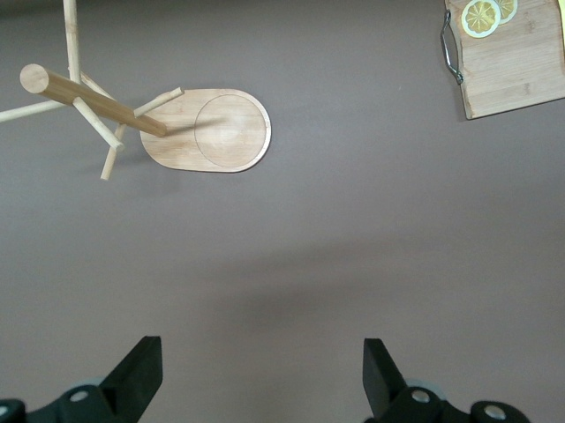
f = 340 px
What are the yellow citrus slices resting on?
A wooden cutting board
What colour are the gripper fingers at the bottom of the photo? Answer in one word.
Black
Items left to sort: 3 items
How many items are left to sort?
There are 3 items left to sort.
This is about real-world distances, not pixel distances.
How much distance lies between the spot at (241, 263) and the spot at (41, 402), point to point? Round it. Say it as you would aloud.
Eighteen inches
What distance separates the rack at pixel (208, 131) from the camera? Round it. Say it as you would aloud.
Twenty-two inches
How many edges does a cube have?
A cube has 12 edges.
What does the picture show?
A wooden rack with pegs and a cutting board with citrus slices rest on a plain grey surface, with two black gripper fingers at the bottom edge.
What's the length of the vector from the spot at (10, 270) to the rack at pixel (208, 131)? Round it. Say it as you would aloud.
Seventeen inches
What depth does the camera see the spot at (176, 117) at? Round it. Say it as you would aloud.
Twenty-two inches
